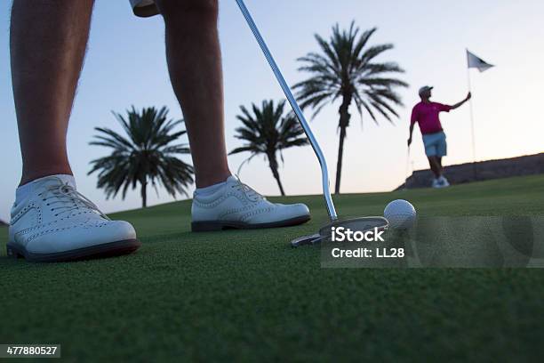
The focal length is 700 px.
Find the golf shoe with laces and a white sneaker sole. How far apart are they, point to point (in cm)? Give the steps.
Golf shoe with laces: at (64, 226), depth: about 124.5 cm
White sneaker sole: at (76, 254), depth: about 121.8 cm
Difference in the image plane: about 5.4 cm
Depth difference = 124.5 - 121.8 = 2.7 cm
Distance = sqrt(difference in the image plane^2 + depth difference^2) = sqrt(5.4^2 + 2.7^2) = 6.0 cm
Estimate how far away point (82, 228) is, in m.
1.24
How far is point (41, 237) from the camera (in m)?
1.24
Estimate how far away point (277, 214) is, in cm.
172.2
